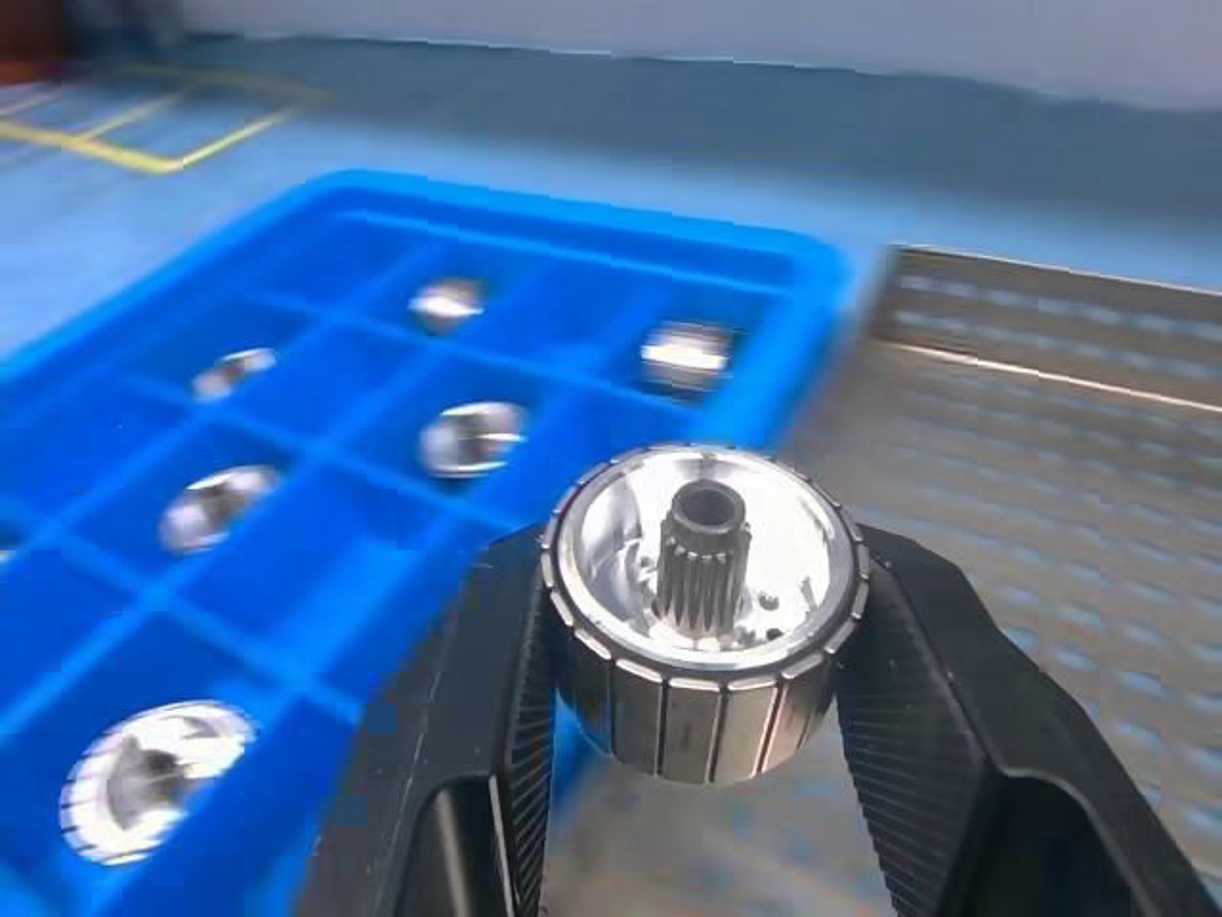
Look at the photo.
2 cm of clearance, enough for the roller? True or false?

False.

